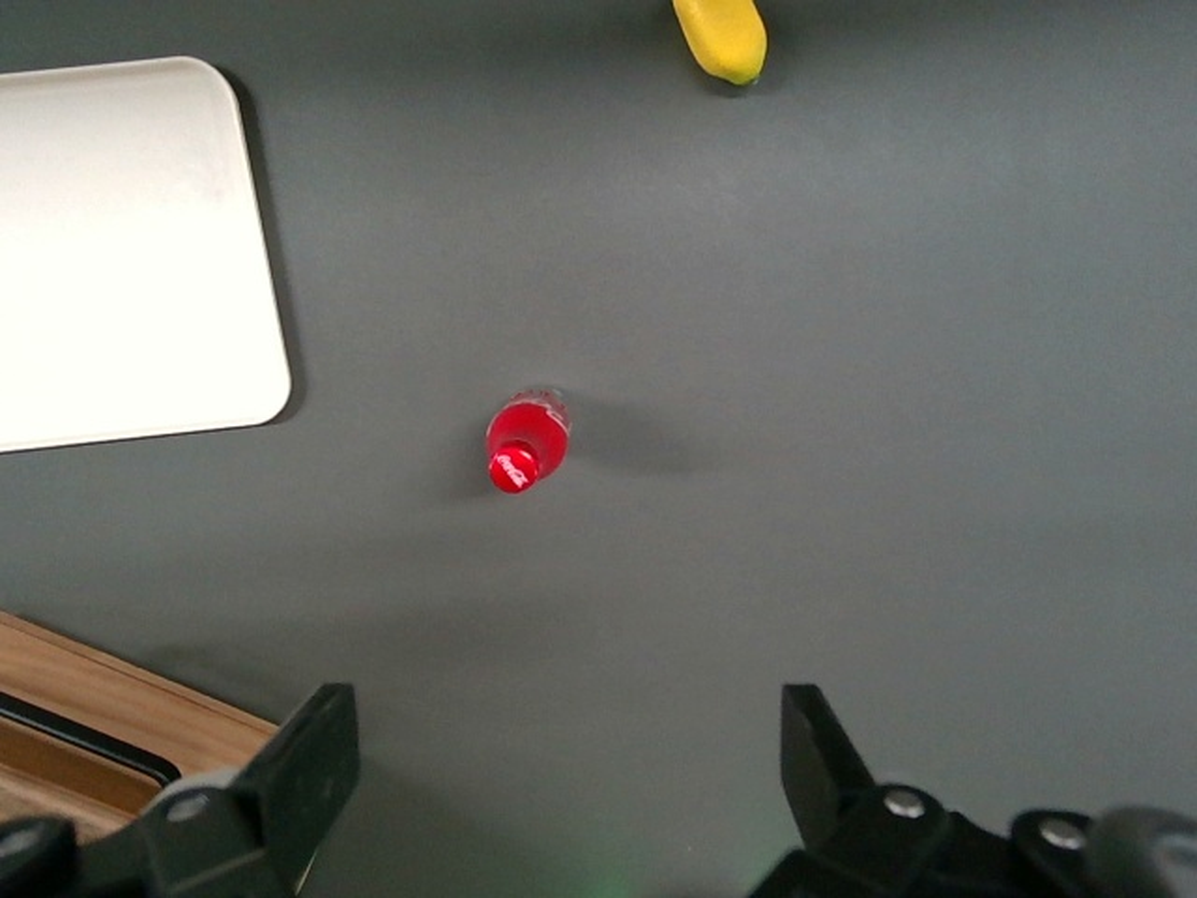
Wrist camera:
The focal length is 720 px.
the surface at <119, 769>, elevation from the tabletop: 0.109 m
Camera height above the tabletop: 0.578 m
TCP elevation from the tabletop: 0.436 m
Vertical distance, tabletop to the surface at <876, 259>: 0.000 m
